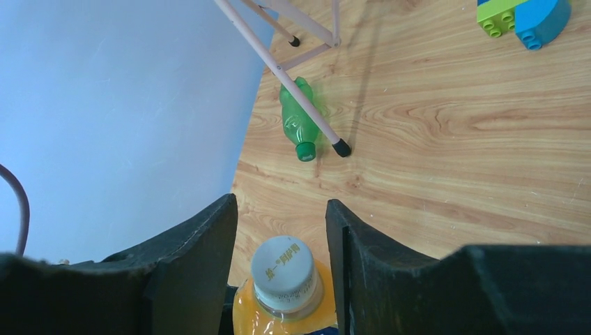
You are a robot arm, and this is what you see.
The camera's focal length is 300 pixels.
[INFO] camera-to-amber translucent plastic bottle at (284, 299) distance: 128 millimeters
[INFO] the white cap distance from fingertips: 30 millimeters
